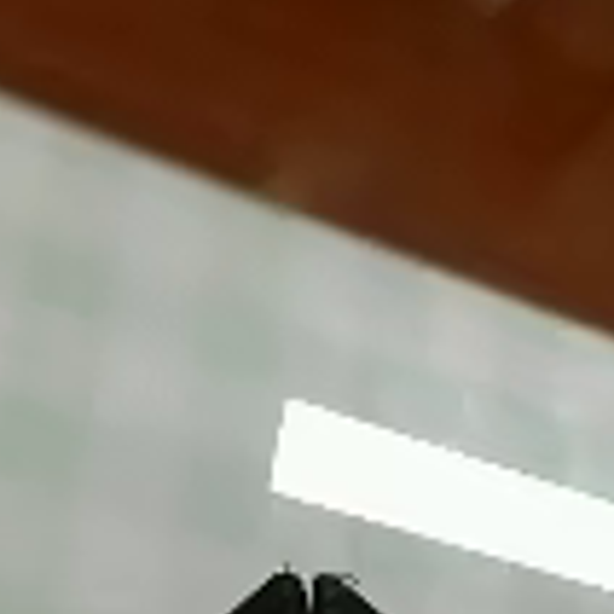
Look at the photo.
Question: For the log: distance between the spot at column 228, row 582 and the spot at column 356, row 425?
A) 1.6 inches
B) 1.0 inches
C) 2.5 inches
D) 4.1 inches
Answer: D) 4.1 inches

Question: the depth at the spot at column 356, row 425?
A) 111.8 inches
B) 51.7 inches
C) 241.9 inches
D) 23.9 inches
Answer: D) 23.9 inches

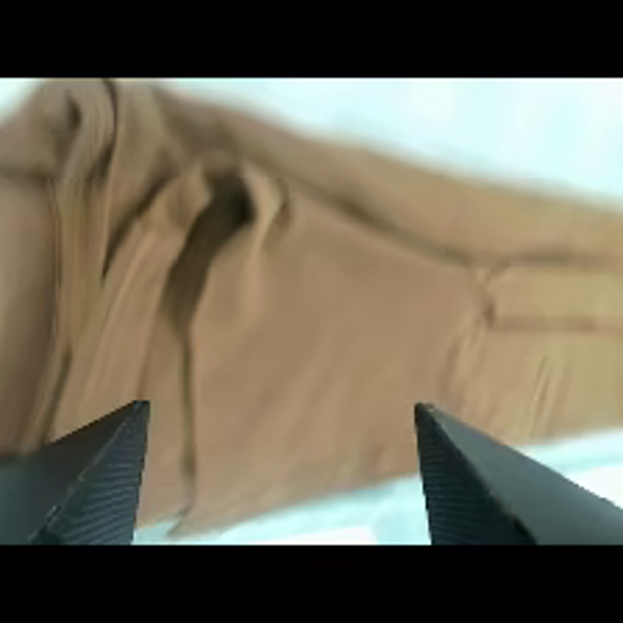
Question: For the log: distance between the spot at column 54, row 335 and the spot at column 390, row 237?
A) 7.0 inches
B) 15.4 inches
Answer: A) 7.0 inches

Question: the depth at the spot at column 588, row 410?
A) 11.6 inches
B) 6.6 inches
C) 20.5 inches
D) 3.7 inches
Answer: C) 20.5 inches

